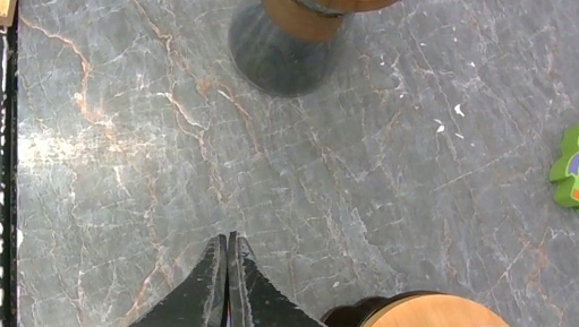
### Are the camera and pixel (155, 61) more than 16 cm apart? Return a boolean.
True

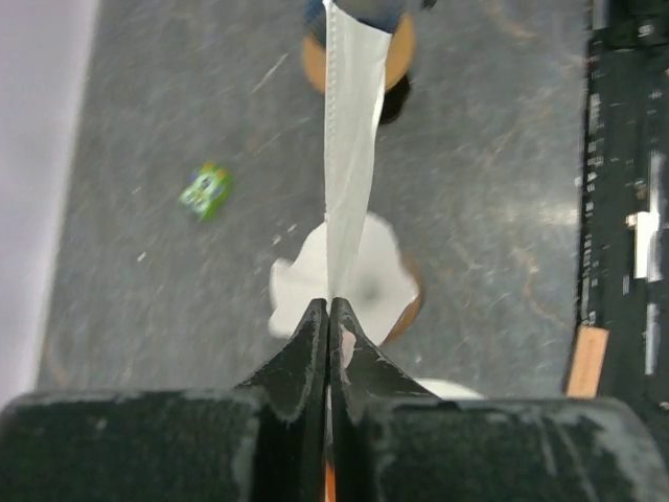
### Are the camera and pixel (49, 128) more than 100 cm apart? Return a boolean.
False

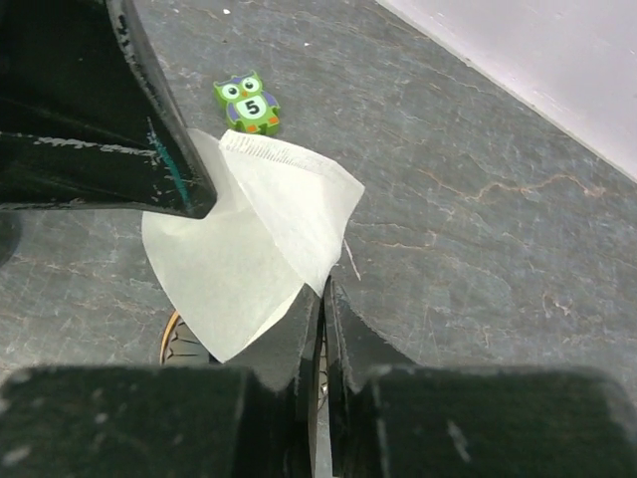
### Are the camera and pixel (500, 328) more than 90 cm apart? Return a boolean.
False

